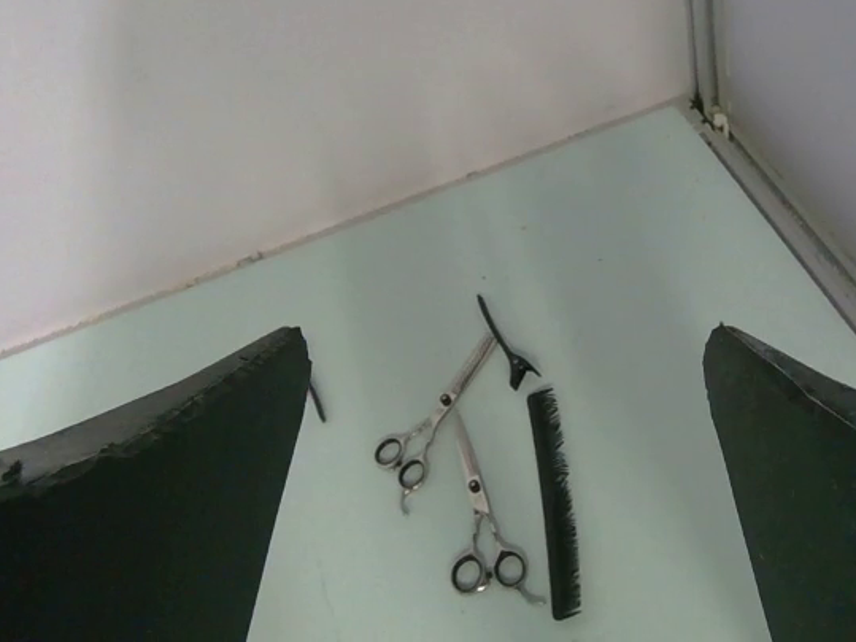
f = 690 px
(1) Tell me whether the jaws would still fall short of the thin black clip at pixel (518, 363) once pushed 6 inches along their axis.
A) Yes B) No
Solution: A) Yes
